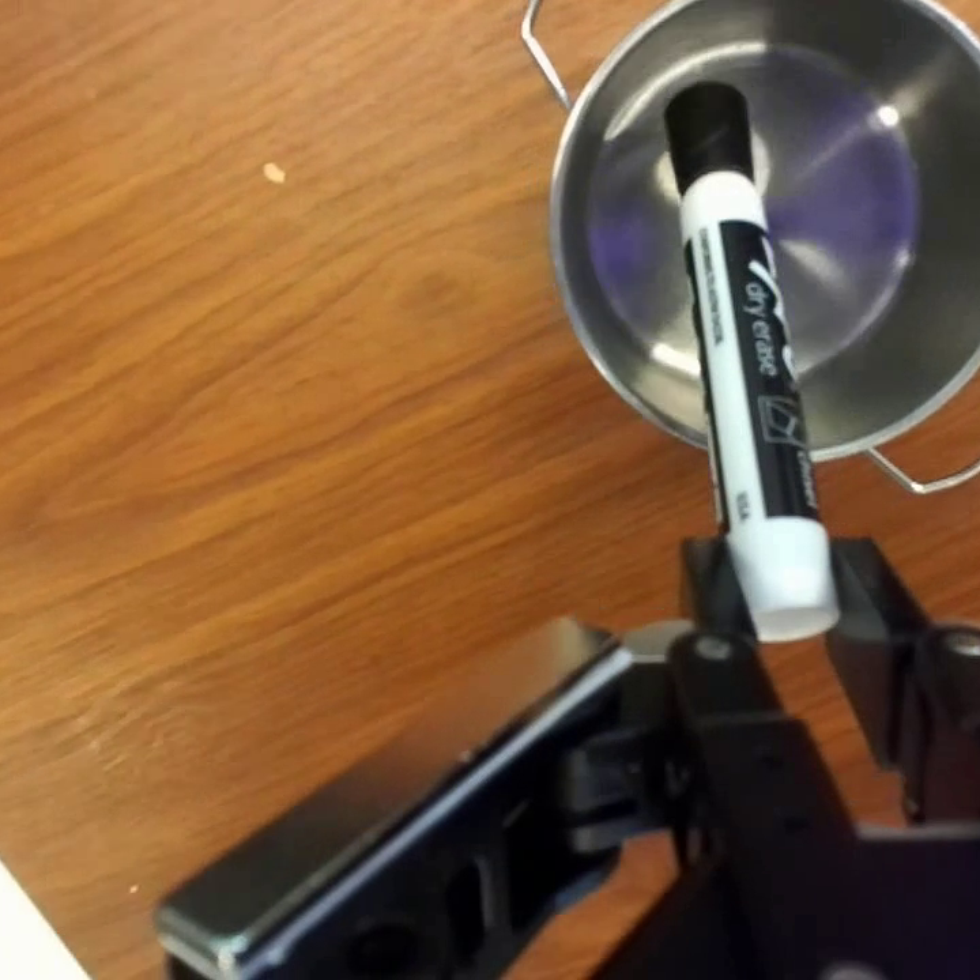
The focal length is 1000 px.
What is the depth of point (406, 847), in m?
0.091
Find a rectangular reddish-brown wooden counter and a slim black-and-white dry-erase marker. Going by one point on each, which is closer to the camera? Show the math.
Rectangular reddish-brown wooden counter: at (294, 410), depth ≈ 27.9 cm
Slim black-and-white dry-erase marker: at (750, 368), depth ≈ 17.2 cm
Compare the depths: 17.2 < 27.9
Closer to the camera: slim black-and-white dry-erase marker
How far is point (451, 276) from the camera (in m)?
0.269
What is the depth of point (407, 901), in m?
0.086
